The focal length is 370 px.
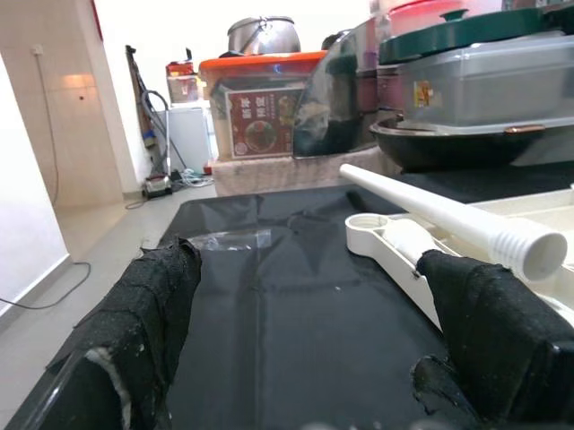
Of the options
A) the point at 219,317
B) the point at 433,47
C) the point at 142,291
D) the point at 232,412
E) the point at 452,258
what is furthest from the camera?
the point at 433,47

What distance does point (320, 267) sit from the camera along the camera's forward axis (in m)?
0.433

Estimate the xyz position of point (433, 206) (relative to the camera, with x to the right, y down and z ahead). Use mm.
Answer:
(162, -10, 418)

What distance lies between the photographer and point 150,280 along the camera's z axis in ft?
0.248

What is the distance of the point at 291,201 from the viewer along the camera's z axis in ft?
2.218

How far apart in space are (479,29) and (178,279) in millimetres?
814

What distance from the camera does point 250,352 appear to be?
30.7 cm

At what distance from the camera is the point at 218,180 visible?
3.448 ft

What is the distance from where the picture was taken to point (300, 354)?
30.1 centimetres

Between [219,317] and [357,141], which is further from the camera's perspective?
[357,141]

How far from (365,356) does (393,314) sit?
6.2 centimetres

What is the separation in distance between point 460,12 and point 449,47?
14.3 centimetres

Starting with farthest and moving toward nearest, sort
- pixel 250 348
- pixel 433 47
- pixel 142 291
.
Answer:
pixel 433 47 > pixel 250 348 > pixel 142 291

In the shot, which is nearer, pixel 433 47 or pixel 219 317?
pixel 219 317

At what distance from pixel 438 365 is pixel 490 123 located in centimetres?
73.2

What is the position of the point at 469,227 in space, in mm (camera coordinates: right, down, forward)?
(174, 12, 358)

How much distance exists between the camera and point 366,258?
44.7 centimetres

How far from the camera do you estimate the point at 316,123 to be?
1.031 meters

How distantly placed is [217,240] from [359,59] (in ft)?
2.566

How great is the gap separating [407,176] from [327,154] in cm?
35.6

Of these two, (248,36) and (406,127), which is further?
(248,36)

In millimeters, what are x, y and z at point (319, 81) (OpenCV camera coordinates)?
(79, -374, 1021)

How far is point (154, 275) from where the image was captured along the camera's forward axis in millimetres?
78
